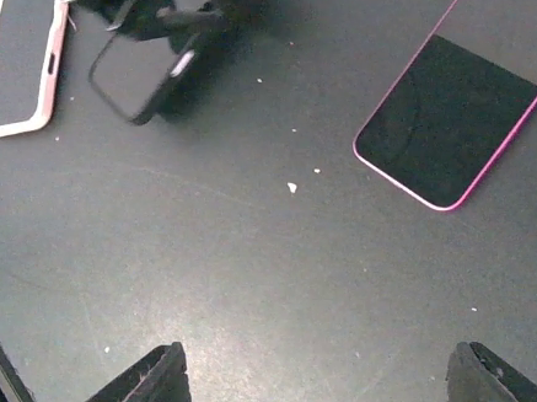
> Which way, right or left, would the pink-rimmed phone located at (x=497, y=52) travel in the picture if someone kicked it straight at the white-rimmed phone located at (x=32, y=10)?
Left
> Drawing a vertical divider line midway between the pink-rimmed phone located at (x=497, y=52) and the white-rimmed phone located at (x=32, y=10), which side of it is the pink-rimmed phone located at (x=497, y=52) on, right or left?
Right
> Which direction should the white-rimmed phone located at (x=32, y=10) be pushed, away from the camera or toward the camera, so it ends up the same distance from the lens as the pink-rimmed phone located at (x=497, y=52)?
Toward the camera
> A rangefinder aimed at the white-rimmed phone located at (x=32, y=10) accidentally measured the pink-rimmed phone located at (x=497, y=52) instead. Is the resulting reading for the white-rimmed phone located at (x=32, y=10) too low or too high?
Too low
